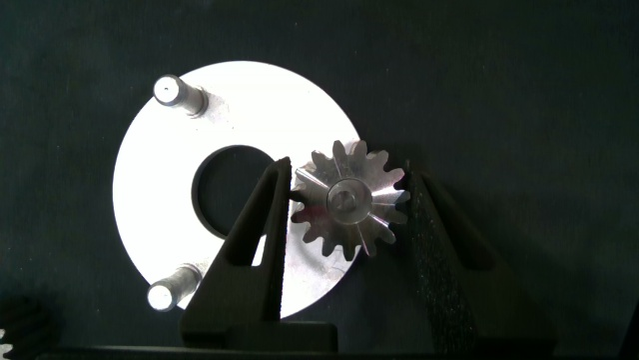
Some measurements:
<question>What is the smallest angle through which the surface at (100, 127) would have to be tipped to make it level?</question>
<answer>0 deg</answer>
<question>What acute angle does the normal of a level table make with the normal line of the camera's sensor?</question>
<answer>3 deg</answer>
